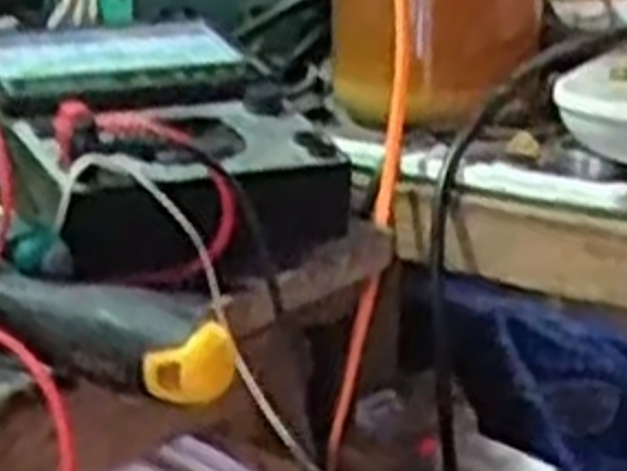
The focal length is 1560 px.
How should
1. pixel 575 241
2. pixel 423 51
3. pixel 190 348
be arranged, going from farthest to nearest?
pixel 423 51 → pixel 575 241 → pixel 190 348

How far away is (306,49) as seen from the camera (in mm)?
759

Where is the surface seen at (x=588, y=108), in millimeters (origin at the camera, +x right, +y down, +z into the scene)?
(105, -48, 590)

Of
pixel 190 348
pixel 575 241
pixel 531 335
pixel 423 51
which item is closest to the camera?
pixel 190 348

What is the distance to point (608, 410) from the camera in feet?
3.23

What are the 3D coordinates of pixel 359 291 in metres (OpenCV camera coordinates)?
(0.018, 0.022, 0.613)

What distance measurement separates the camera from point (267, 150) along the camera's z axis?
56.3cm

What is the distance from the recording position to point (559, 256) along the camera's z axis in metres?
0.59

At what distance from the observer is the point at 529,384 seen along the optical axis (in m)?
0.95

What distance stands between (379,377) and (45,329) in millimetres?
317

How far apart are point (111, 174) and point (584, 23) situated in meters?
0.32

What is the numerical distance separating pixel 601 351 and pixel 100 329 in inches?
22.35

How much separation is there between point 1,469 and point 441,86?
26.5cm

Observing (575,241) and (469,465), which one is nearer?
(575,241)

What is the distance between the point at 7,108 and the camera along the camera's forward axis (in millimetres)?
574

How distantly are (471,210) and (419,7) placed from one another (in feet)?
0.32

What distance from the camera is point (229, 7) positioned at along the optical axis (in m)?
0.77

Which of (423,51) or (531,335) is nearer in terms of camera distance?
(423,51)

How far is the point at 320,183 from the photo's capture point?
560 millimetres

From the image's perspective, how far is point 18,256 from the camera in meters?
0.51

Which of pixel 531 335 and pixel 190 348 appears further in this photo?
pixel 531 335

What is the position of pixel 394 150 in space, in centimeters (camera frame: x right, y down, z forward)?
(3.3, -3.4, 62.9)

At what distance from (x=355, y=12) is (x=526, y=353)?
346mm
